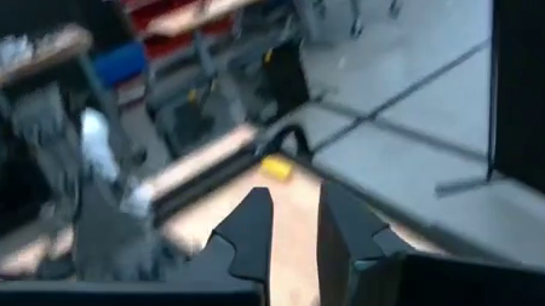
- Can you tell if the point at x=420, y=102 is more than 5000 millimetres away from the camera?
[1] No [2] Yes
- 1
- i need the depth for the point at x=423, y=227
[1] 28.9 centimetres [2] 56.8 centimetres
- 2
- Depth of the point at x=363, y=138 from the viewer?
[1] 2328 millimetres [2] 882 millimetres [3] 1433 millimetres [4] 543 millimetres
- 1
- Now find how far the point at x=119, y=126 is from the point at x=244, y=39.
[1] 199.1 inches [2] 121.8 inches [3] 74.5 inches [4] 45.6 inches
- 3
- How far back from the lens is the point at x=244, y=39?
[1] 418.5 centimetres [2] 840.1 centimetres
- 1
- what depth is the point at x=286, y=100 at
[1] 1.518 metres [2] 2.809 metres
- 2
